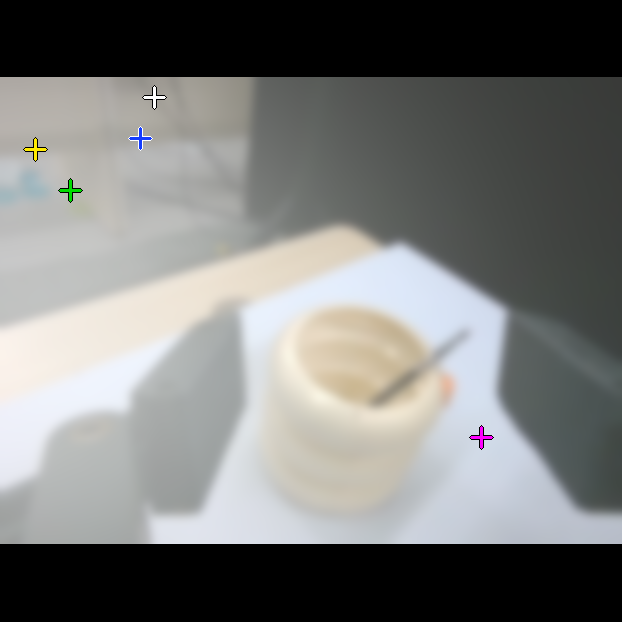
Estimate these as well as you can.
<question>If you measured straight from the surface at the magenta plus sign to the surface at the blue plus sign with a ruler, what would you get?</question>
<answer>160cm</answer>
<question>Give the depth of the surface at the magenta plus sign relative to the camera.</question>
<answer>33cm</answer>
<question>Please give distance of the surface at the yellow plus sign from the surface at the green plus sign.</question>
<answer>55cm</answer>
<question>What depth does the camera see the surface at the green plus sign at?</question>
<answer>190cm</answer>
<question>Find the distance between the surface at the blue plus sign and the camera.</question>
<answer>155cm</answer>
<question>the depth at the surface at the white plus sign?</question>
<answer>148cm</answer>
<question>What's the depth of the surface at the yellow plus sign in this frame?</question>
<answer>137cm</answer>
